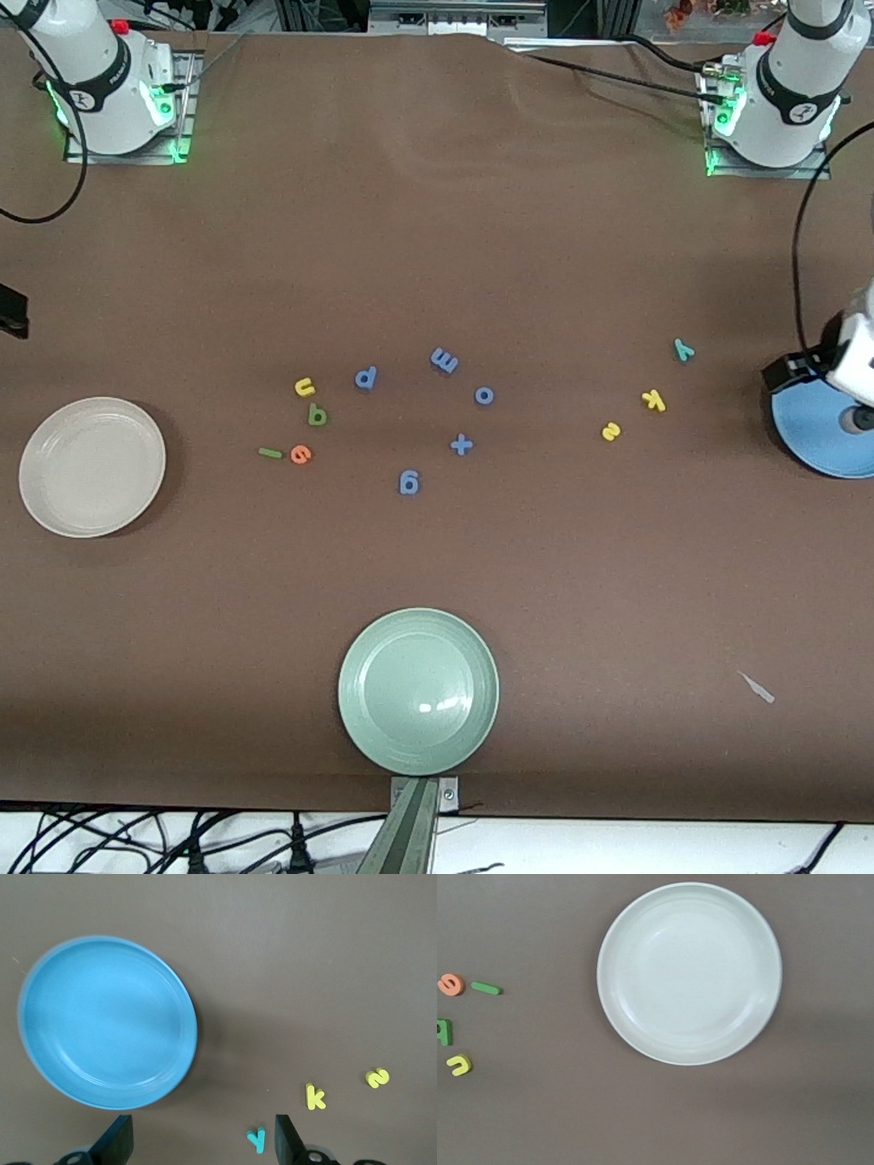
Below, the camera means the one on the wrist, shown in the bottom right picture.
In this image, is the beige plate at x=688, y=974 narrower than 100 mm?
A. No
B. Yes
=> A
i need the depth for the beige plate at x=688, y=974
A. 470 mm
B. 334 mm
=> A
